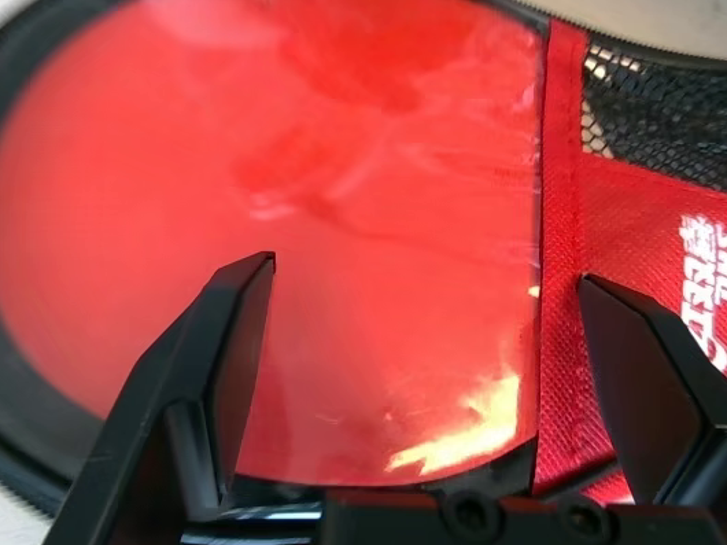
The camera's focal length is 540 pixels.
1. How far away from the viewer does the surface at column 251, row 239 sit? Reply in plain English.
The surface at column 251, row 239 sits about 14.7 centimeters away.
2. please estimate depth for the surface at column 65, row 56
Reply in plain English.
It's roughly 15.9 centimeters from the lens.
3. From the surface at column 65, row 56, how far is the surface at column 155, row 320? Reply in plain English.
About 8.6 centimeters, straight-line.
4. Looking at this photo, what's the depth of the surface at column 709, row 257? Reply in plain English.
14.5 centimeters.
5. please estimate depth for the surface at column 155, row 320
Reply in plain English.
About 13.8 centimeters from the camera.
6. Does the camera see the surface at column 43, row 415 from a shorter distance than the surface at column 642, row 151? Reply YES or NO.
YES
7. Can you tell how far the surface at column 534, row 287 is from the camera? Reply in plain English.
The surface at column 534, row 287 sits about 14.9 centimeters away.
